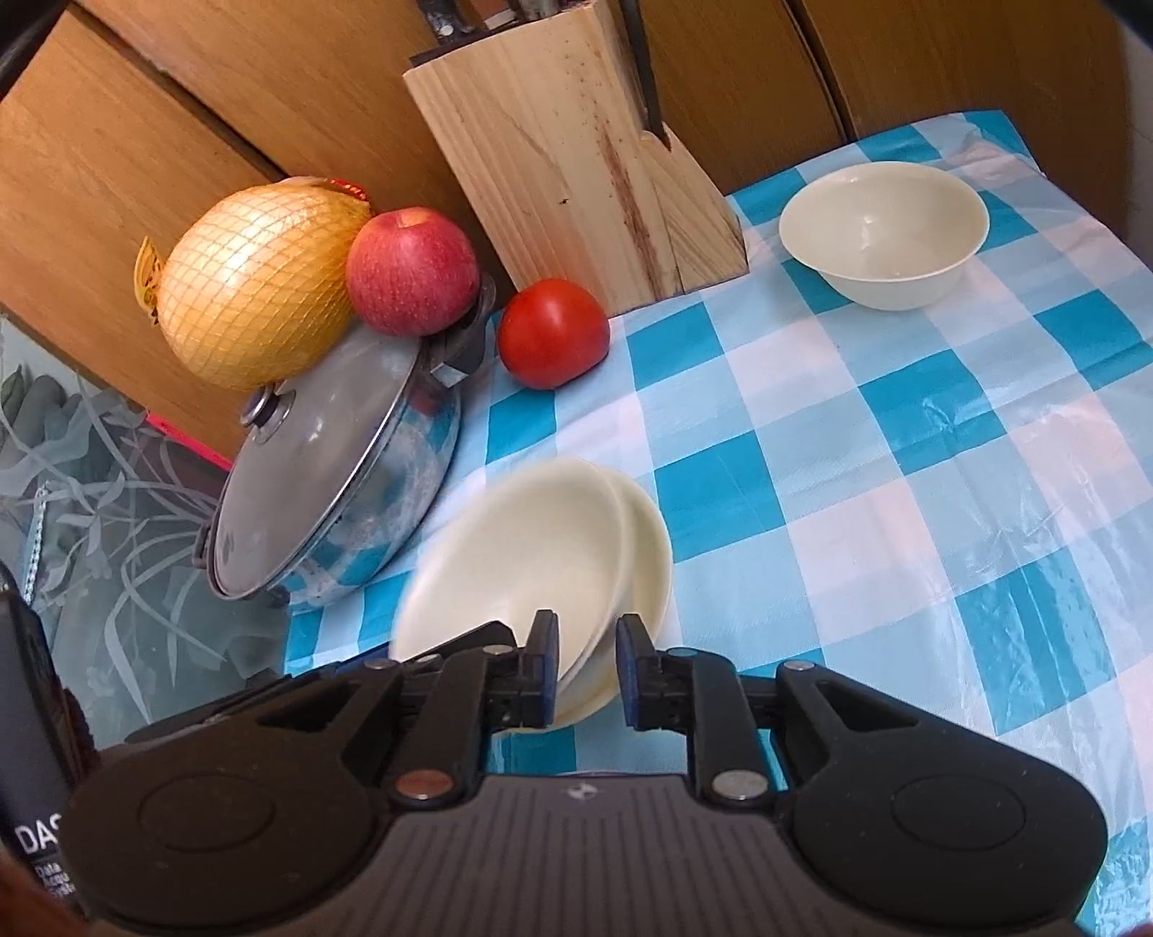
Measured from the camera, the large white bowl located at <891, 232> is 24.1 cm away.
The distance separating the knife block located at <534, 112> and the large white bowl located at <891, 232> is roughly 20.8 cm.
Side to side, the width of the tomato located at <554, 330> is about 6.8 cm.
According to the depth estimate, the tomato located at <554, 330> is 30.3 cm from the camera.
